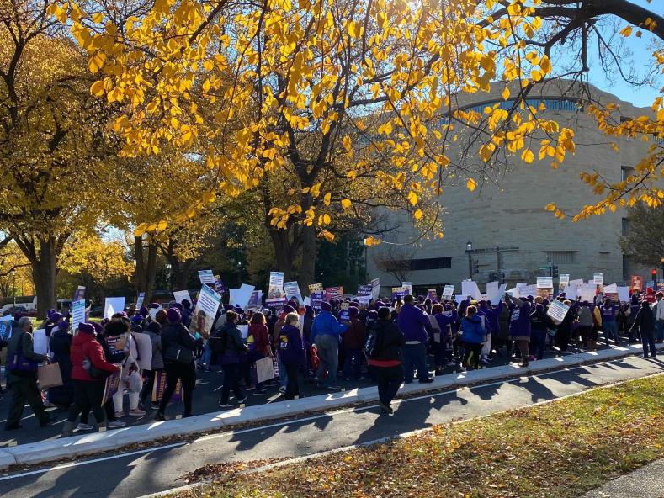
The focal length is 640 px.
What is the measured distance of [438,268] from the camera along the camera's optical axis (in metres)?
72.5

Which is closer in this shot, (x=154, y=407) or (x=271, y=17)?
(x=271, y=17)

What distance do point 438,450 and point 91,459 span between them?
425 cm

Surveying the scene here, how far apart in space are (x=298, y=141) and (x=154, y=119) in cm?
826

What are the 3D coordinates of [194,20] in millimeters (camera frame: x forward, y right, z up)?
(5646, -1212, 2017)

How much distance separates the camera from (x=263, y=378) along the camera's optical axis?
479 inches

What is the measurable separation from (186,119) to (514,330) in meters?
9.81

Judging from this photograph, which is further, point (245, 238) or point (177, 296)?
point (245, 238)

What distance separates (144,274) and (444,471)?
112 ft

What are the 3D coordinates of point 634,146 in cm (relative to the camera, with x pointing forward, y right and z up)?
(7394, 3410, 1156)

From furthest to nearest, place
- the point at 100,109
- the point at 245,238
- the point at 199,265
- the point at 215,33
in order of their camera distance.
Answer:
the point at 199,265 → the point at 245,238 → the point at 100,109 → the point at 215,33

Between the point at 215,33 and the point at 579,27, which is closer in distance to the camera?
the point at 215,33

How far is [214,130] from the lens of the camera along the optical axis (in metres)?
7.52

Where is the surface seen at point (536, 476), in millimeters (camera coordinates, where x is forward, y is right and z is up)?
(6332, 1986, -2214)

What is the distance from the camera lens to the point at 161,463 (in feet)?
24.9

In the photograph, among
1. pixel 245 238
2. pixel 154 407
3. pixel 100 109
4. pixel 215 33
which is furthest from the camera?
pixel 245 238

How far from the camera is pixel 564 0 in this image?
9288 mm

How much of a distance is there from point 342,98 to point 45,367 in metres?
6.21

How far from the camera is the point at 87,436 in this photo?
8.82 m

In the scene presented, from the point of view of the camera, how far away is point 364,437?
28.7ft

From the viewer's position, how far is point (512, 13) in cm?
626

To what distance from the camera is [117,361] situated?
924cm

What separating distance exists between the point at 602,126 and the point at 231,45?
17.3ft
